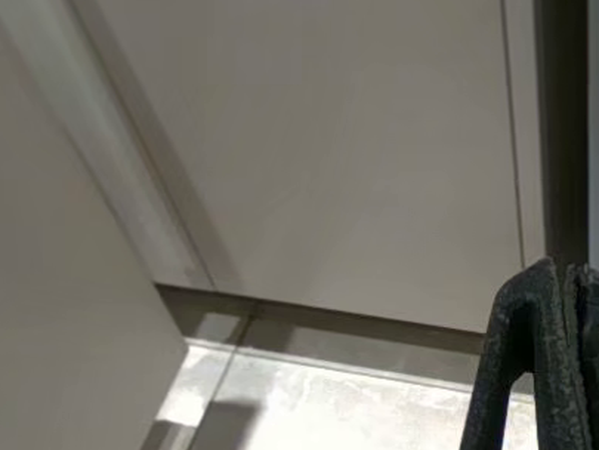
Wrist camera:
**Point x=21, y=142 or point x=459, y=367: which one is nearer the camera?**
point x=21, y=142

**Compute the depth of point x=42, y=240 in camera coordinates. (Unit: mm)**
707

**distance from camera to point x=479, y=176? (Unit: mm)**
700

**How far do you reckon point x=550, y=3 is from point x=21, y=142? (Unit: mm)**
355

**how far point x=454, y=372 from point x=459, y=367
(Unit: mm)**
7

**Distance, point x=42, y=240 to point x=479, y=176? (Unit: mm)**
312

**Point x=58, y=102 is how far from the camera? (Unit: mm)**
795

**closer to camera: point x=550, y=3 or point x=454, y=372?**
point x=550, y=3

